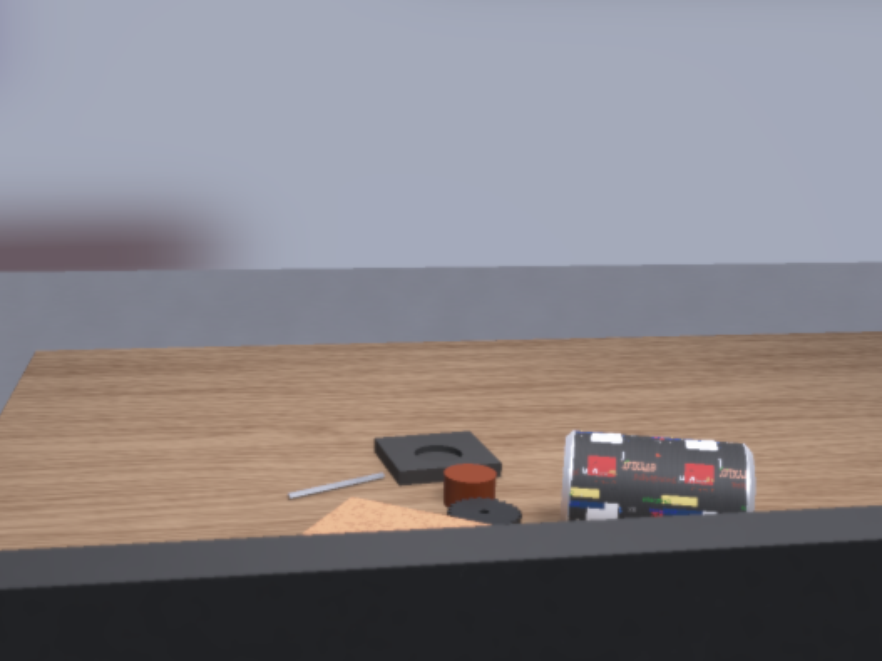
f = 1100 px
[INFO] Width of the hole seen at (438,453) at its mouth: 36 millimeters
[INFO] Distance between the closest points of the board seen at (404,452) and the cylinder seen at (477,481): 24 millimeters
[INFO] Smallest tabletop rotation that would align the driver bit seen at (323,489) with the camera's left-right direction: 36°
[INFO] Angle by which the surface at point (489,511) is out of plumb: 89°
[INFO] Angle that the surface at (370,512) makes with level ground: 0°
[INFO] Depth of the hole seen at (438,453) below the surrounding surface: 5 millimeters
